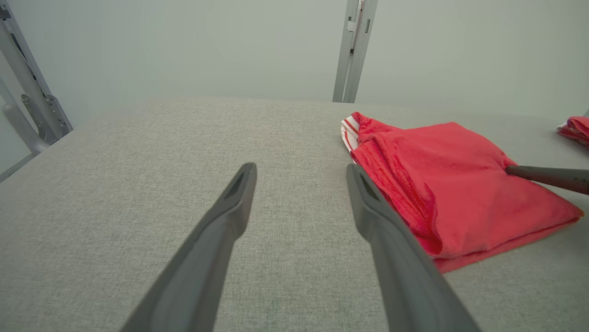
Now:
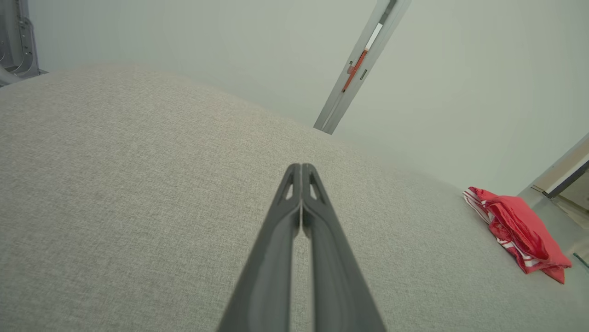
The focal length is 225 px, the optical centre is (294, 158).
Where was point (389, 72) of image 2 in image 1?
[396, 12]
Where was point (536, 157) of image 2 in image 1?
out of view
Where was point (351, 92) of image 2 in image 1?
[360, 50]
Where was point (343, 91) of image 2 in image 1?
[352, 52]
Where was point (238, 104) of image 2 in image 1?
[241, 104]
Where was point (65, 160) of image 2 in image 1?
[81, 210]
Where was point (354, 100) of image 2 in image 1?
[366, 58]
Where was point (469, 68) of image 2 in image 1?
out of view
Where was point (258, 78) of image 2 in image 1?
[260, 72]
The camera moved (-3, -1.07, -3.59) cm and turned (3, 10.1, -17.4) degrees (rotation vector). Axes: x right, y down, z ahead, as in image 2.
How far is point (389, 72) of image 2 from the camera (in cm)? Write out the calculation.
Match in image 1: (396, 12)
Lens distortion: small
With the camera's turn undone = (396, 12) rotated by (-3, -10.1, 17.4) degrees = (382, 65)
Shift in x = 382 - 389 = -7 px, too small to triangulate
Depth by eye ≈ 72.7 cm
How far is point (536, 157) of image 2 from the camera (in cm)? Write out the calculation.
Match in image 1: out of view, so can't triangulate
Depth by eye ≈ 88.2 cm
